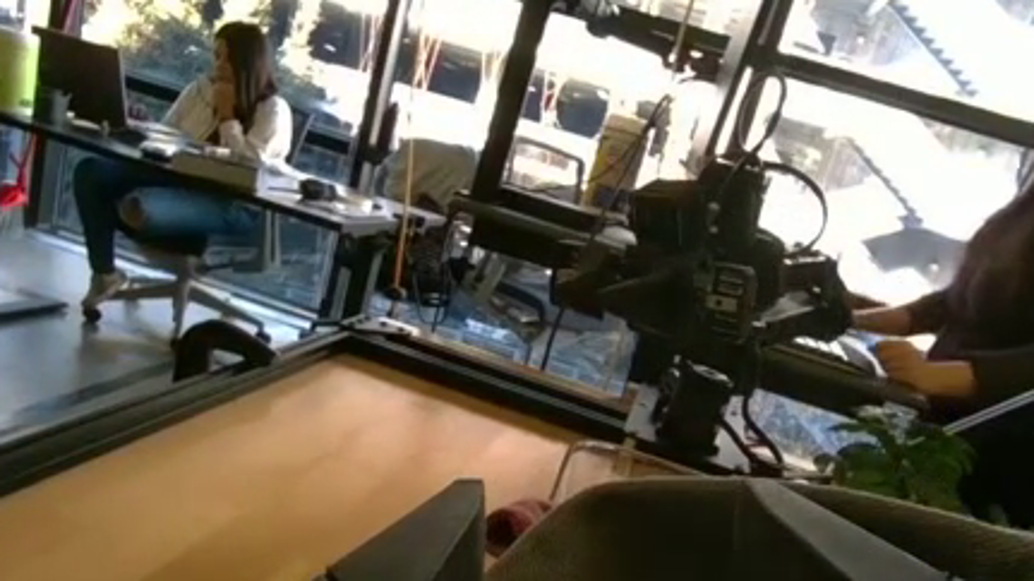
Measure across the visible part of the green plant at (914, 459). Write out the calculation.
True span: about 9.9 cm
Edges: (847, 444), (968, 472)
Apparent span = sqrt((968 - 847)^2 + (472 - 444)^2) = 124 px
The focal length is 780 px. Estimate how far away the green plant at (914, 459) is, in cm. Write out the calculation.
Distance from the camera = focal length * true span / apparent span = 780 * 9.9 / 124 = 62.3 cm
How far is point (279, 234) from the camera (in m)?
3.172
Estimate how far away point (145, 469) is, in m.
0.475
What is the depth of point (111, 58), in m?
2.307
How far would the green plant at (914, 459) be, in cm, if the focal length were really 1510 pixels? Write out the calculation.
Distance from the camera = focal length * true span / apparent span = 1510 * 9.9 / 124 = 120.6 cm
